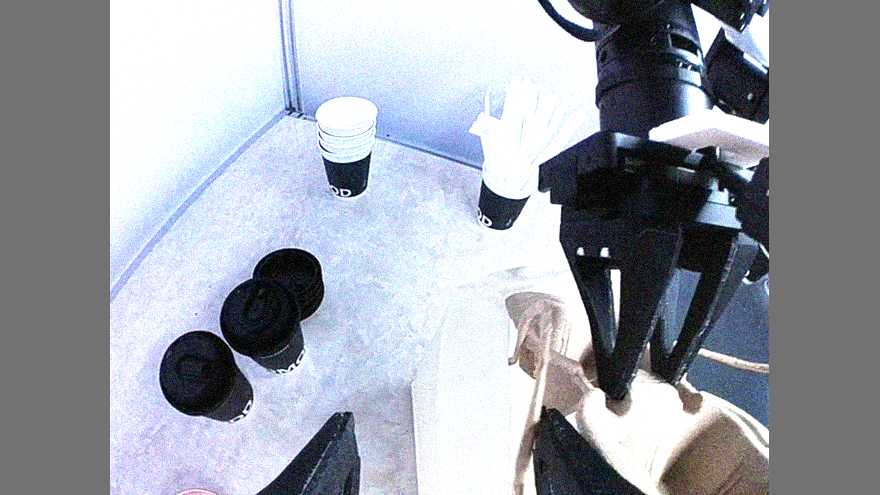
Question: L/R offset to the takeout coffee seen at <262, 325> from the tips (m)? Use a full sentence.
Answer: The lateral offset of the takeout coffee seen at <262, 325> from the gripper fingertips is 0.175 m to the left.

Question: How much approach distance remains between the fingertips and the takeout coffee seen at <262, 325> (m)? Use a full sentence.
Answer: The takeout coffee seen at <262, 325> lies ahead of the gripper tips, along the gripper axis, by 0.196 m.

